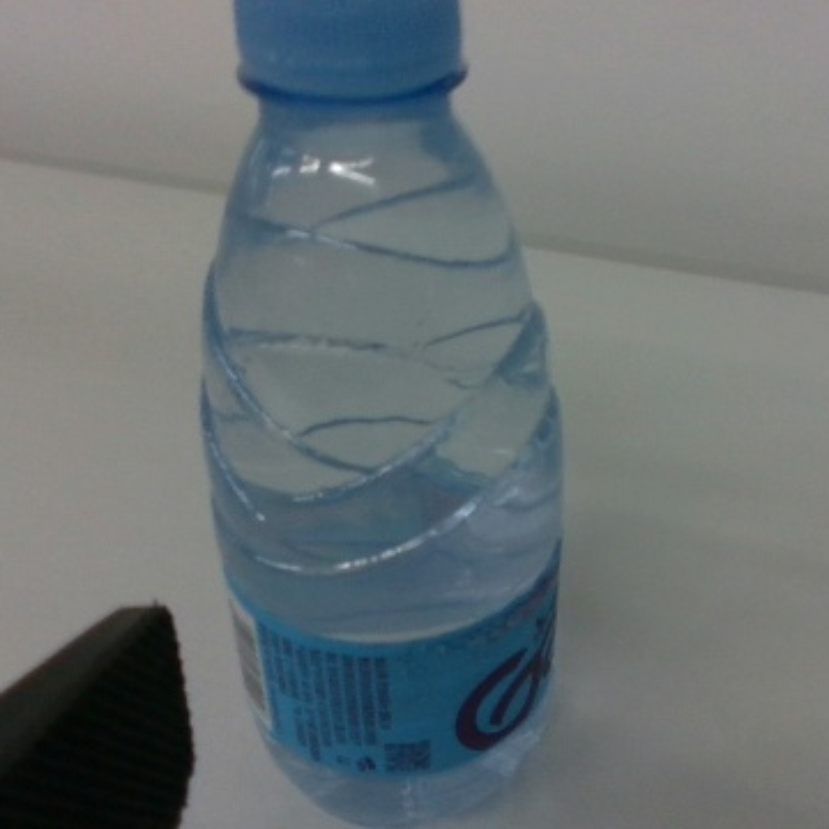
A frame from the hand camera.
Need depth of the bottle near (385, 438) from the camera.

6.9 inches.

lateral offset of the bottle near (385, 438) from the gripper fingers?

Maybe 1.0 inches left.

